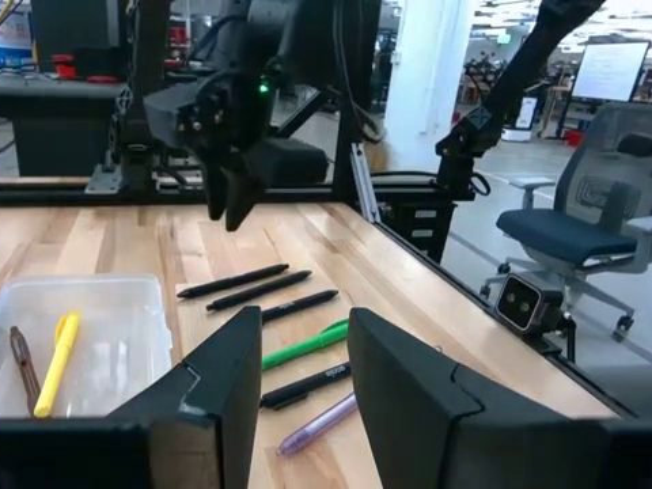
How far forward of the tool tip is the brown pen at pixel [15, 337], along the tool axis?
Around 21.5 cm to go.

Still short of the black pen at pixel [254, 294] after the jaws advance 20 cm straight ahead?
Yes.

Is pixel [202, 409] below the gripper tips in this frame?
Yes.

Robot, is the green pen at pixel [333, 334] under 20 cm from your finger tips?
No.

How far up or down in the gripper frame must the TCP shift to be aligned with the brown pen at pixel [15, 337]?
Nudge it 13.6 cm down.

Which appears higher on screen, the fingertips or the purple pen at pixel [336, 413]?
In the picture, the fingertips appear higher than the purple pen at pixel [336, 413].

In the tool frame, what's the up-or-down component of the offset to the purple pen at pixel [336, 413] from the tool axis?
Approximately 16.9 cm down.

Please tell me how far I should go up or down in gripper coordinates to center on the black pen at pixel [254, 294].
The gripper should go 15.6 cm down.

